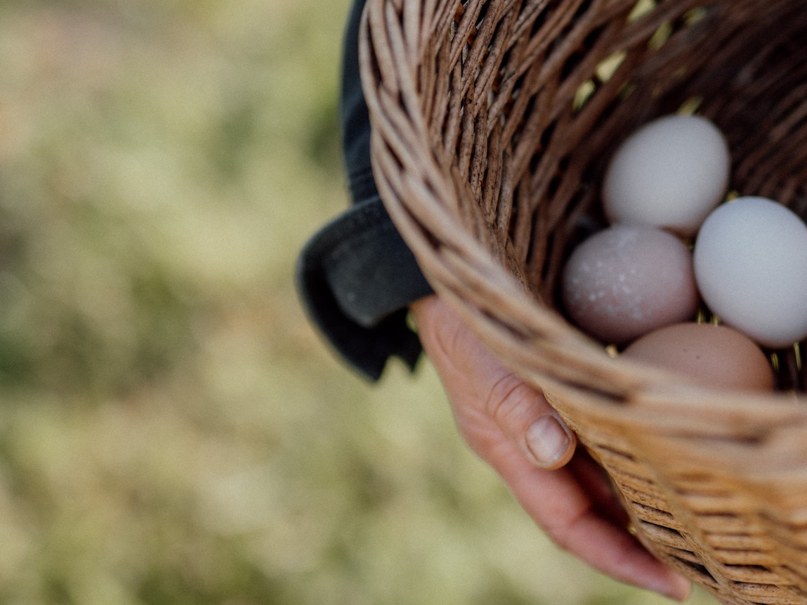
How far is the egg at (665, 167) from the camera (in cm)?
71.9
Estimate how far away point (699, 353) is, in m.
0.663
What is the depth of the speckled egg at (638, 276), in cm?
69.6
